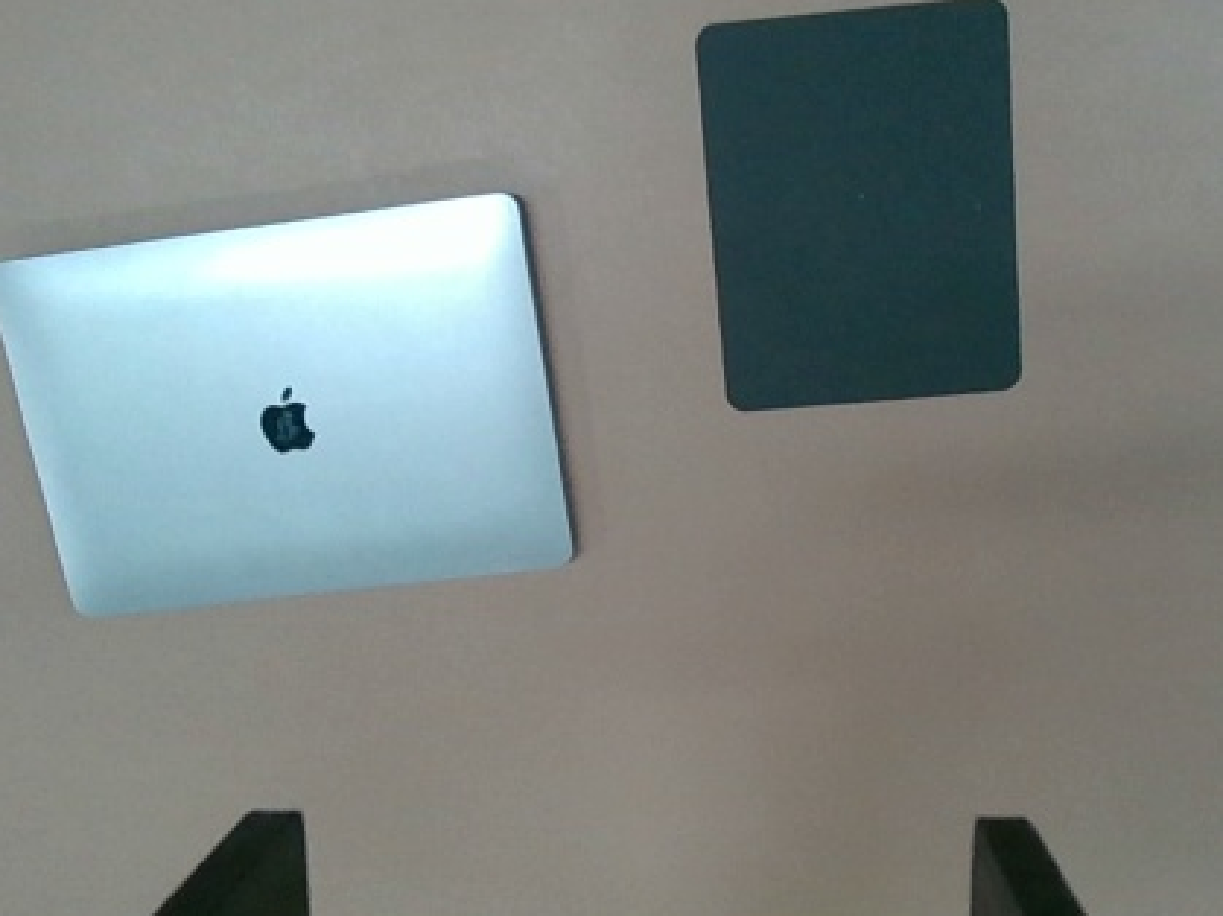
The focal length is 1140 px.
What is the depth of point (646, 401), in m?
0.640
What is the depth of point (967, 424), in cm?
63.8
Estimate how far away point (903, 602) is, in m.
0.662
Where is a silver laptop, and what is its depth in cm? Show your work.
Pixel: (296, 406)
Opposite edges: (32, 447), (544, 377)
Size in the image = √((544 - 32)² + (447 - 377)²) = 517 px
Real size ≈ 30.4 cm
Depth = focal length · real size / size in the image = 1140 · 30.4 / 517 = 67.0 cm
